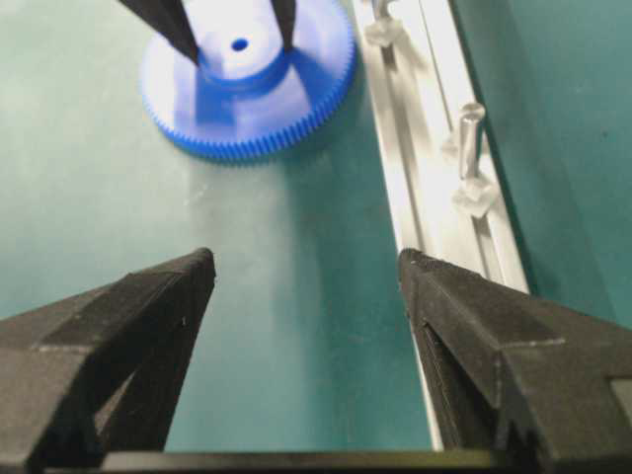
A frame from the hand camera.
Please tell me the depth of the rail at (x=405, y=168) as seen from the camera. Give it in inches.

It's about 13.9 in away.

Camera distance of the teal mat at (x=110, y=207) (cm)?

Close to 39.7 cm.

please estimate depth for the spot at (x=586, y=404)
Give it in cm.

Looks like 7.8 cm.

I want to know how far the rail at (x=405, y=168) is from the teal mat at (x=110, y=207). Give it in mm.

Best guess: 182 mm.

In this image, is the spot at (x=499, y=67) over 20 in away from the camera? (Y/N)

N.

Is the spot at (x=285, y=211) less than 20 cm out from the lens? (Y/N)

N.

